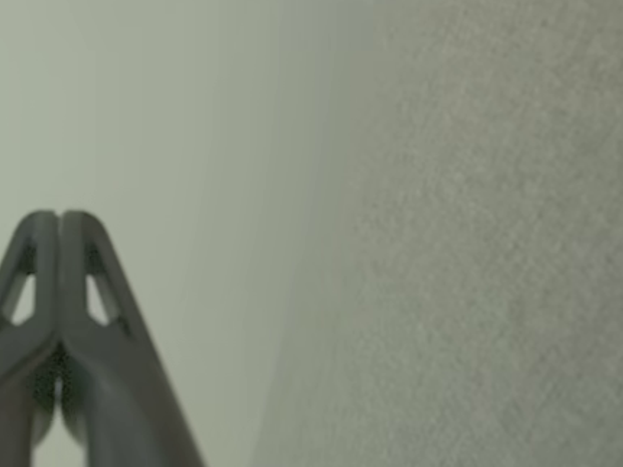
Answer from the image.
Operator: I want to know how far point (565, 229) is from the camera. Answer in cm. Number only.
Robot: 23.8
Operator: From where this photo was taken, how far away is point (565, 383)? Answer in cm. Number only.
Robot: 23.8
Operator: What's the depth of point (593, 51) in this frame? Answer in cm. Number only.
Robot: 22.8
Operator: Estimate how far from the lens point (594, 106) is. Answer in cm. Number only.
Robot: 22.8
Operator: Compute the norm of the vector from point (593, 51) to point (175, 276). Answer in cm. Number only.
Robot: 70.9
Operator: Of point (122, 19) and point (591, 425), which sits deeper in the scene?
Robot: point (122, 19)
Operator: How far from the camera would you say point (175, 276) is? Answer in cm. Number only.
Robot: 88.7
